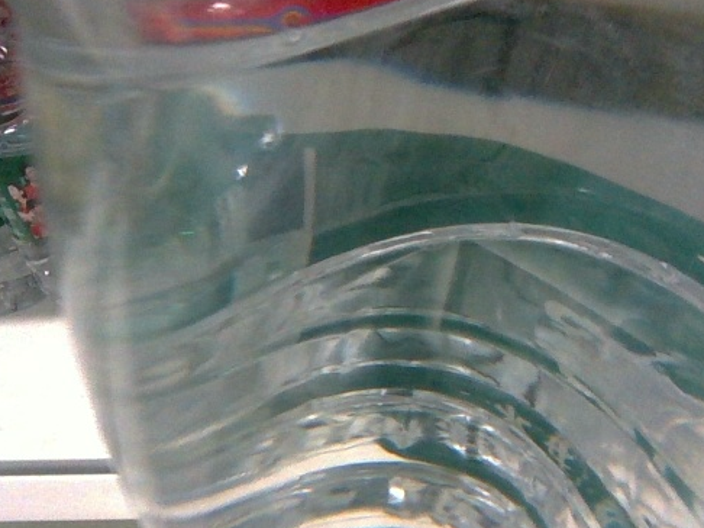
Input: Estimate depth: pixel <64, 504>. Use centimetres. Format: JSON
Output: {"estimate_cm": 29.5}
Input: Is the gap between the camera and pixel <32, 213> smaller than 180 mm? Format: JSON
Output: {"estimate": false}
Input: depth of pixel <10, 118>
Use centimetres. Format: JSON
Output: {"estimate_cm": 30.3}
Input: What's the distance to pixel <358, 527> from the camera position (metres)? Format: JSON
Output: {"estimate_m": 0.114}
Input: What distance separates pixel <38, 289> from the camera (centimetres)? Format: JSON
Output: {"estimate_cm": 38.9}
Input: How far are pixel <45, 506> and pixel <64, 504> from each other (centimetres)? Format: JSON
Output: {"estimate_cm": 1.2}
